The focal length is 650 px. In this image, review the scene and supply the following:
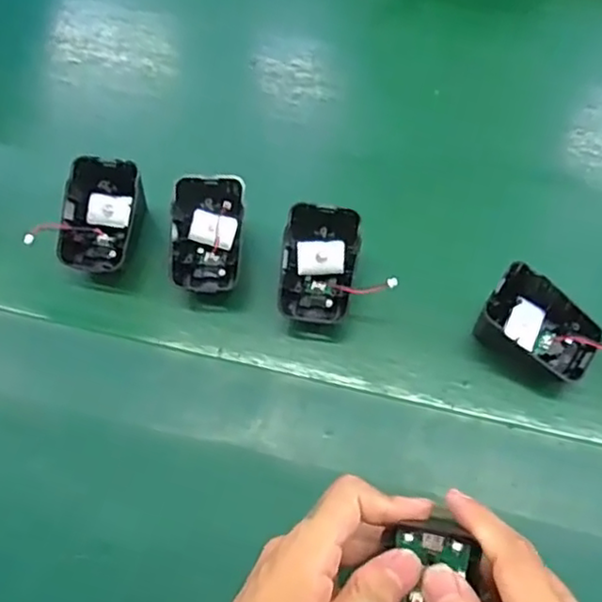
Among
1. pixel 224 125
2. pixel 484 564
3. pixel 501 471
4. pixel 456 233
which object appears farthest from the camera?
pixel 224 125

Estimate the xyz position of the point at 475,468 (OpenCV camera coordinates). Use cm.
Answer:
(9.6, 9.3, 34.5)

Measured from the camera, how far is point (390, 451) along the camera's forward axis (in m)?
0.354

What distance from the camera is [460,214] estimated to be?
0.466m

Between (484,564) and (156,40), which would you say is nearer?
(484,564)

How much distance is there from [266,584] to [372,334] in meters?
0.186

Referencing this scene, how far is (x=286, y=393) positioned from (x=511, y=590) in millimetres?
169

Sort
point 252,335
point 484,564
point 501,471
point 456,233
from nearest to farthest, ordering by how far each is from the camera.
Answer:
point 484,564, point 501,471, point 252,335, point 456,233

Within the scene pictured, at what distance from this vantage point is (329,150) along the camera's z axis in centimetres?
49.6

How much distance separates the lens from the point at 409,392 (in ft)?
1.229

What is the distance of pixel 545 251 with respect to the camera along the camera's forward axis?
0.442 metres

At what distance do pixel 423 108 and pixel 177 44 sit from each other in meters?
0.195

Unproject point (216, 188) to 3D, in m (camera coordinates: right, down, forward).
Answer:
(-0.051, -0.067, 0.415)

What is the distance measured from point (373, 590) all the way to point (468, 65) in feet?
1.399

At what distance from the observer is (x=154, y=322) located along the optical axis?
423mm

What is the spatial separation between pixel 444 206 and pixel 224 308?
0.173 meters

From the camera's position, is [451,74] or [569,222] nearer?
[569,222]

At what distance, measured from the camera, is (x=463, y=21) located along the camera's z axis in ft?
1.827

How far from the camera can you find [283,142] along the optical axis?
497mm

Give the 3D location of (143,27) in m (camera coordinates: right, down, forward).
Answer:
(-0.120, -0.206, 0.542)

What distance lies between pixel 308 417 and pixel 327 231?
0.372 ft

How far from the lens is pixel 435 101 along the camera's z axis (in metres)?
0.518

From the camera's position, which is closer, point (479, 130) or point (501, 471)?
point (501, 471)
